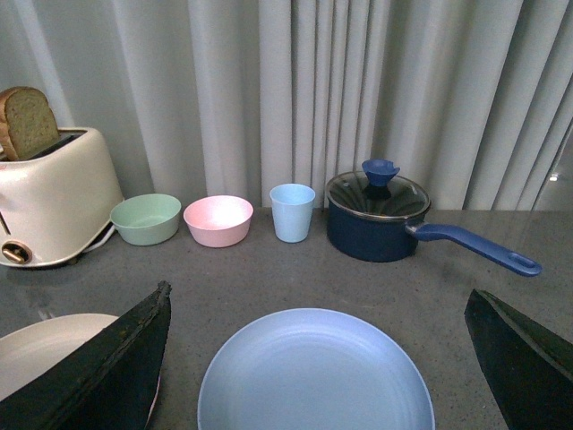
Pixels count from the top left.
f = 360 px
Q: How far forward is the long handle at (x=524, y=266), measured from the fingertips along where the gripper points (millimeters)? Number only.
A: 255
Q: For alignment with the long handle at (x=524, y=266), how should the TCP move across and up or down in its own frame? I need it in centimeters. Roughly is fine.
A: right: 27, down: 18
